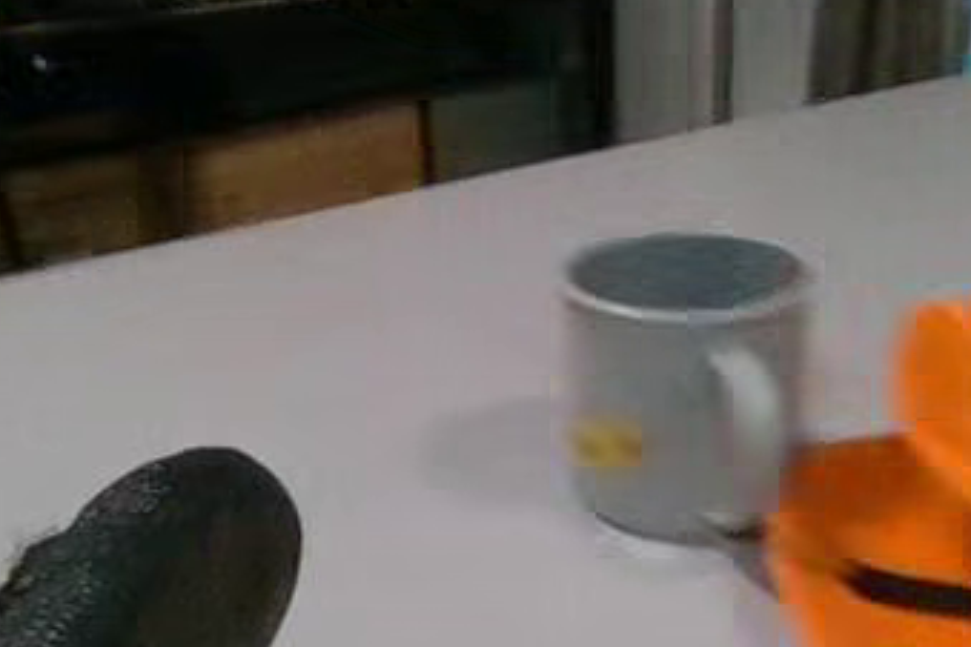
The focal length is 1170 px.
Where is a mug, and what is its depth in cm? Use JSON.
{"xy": [686, 322], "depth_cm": 32.7}
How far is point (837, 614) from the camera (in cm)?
30.9
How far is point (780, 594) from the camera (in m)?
0.315
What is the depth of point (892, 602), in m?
0.321
